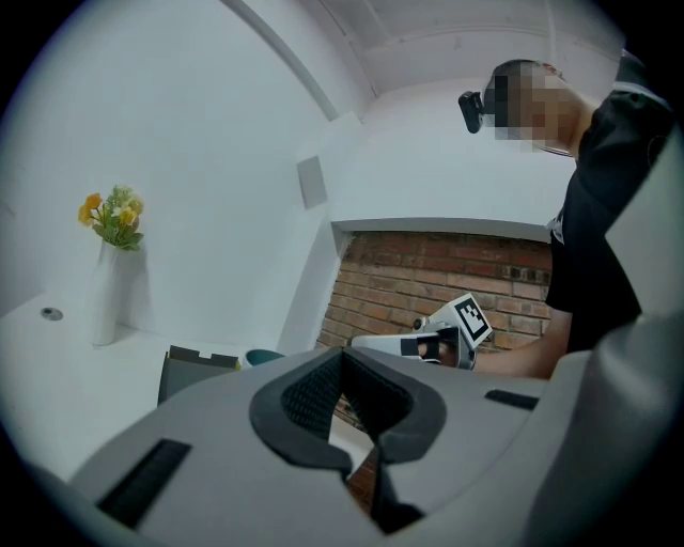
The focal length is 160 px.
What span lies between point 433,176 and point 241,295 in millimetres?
871

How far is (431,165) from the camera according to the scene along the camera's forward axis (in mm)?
545

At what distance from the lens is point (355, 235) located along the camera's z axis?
78.8cm

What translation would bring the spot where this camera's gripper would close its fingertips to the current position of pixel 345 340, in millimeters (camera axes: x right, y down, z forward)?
(9, 223, 519)

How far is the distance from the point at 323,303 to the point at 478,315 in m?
0.608

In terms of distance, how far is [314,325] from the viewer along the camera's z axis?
2.268 ft

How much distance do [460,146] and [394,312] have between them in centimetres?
77.2

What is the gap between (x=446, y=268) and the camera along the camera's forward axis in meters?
0.530

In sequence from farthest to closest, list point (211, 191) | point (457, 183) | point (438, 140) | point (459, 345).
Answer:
point (438, 140) → point (457, 183) → point (211, 191) → point (459, 345)

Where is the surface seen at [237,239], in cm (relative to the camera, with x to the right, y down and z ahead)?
(-37.4, -11.9, 51.8)

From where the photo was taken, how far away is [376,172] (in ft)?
2.213

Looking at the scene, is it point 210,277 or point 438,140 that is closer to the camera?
point 210,277

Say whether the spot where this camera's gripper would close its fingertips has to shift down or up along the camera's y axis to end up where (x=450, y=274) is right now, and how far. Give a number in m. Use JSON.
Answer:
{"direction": "up", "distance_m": 0.049}

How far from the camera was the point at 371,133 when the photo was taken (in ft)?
2.702

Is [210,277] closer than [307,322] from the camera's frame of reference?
Yes

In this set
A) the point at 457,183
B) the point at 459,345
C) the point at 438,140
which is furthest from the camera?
the point at 438,140

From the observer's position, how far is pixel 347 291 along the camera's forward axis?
70.5 cm

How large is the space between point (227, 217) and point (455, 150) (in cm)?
94.9

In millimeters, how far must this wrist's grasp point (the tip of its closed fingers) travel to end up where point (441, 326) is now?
139

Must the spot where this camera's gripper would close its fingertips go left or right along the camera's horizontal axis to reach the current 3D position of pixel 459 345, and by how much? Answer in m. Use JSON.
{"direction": "right", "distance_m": 0.128}

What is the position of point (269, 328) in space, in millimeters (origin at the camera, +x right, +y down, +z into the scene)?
(-284, 222, 592)

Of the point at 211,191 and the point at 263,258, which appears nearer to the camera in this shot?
the point at 211,191

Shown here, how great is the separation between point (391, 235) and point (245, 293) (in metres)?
0.651

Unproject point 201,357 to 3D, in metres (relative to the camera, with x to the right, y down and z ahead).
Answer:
(-0.359, 0.217, 0.308)

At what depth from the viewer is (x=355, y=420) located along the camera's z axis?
0.488m

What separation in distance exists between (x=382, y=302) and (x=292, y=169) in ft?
2.297

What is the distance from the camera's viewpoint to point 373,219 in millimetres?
605
